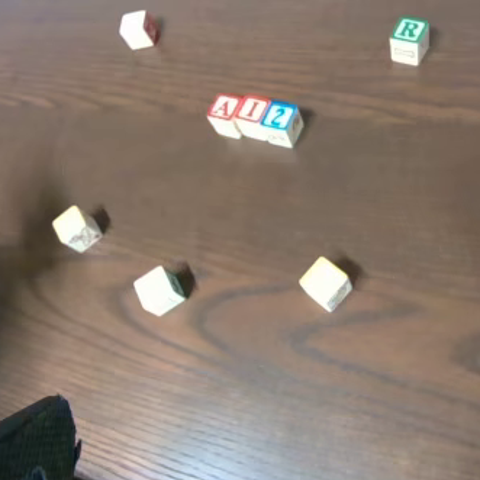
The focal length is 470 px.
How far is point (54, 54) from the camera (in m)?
0.63
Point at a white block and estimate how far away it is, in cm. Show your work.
Location: (76, 226)
Edge pixels: (62, 215), (92, 245)
Size in the image = √((92 - 62)² + (245 - 215)²) = 42 px
Actual size ≈ 4.1 cm
Distance = focal length × actual size / size in the image = 470 × 4.1 / 42 = 45.9 cm
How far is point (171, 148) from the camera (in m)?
0.52
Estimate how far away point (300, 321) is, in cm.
40.9
